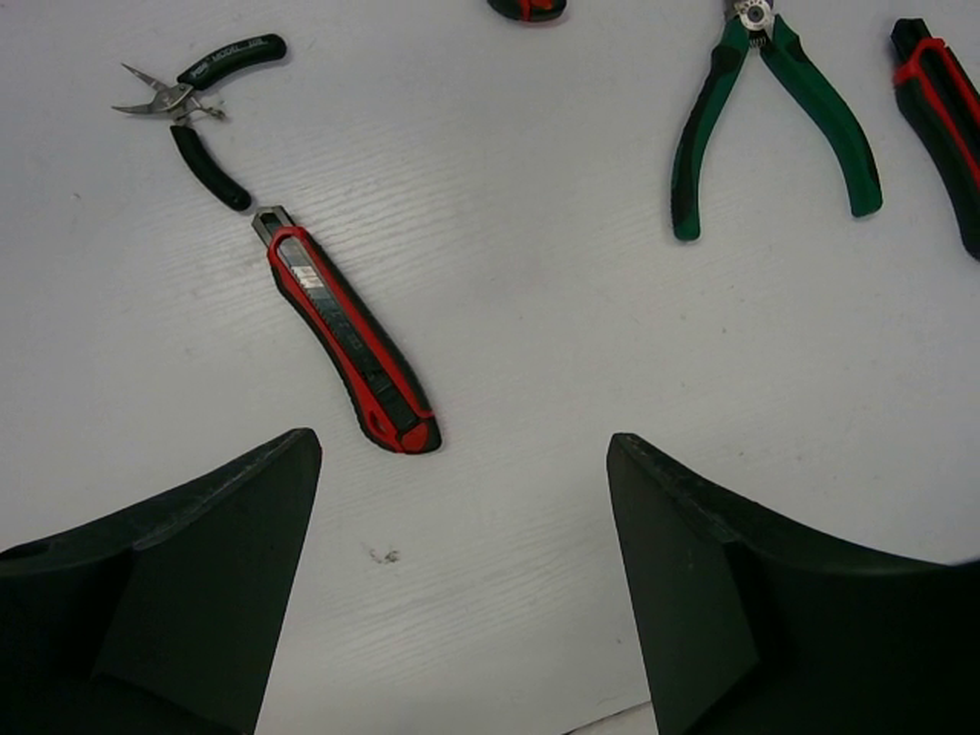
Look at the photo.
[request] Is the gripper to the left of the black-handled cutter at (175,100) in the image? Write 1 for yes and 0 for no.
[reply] 0
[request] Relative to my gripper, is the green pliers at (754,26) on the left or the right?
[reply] right
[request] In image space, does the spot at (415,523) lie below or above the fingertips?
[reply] below
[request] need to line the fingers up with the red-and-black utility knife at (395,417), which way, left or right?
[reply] left
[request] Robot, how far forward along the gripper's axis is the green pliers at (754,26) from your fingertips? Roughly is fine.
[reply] 274 mm
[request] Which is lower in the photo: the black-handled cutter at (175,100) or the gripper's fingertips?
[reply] the gripper's fingertips
